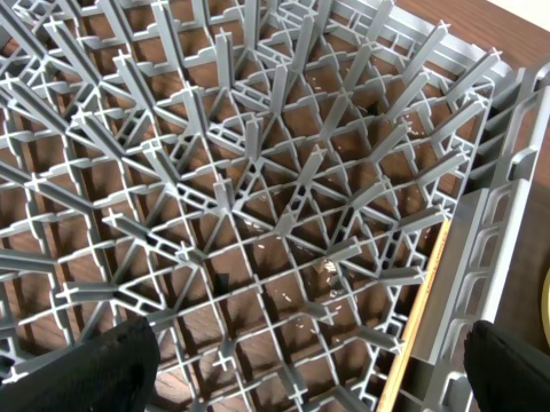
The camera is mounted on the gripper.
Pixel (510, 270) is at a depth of 359 millimetres.
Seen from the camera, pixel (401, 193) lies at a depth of 363 millimetres.
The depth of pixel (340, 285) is 340 millimetres.
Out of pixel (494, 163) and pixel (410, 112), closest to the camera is pixel (494, 163).
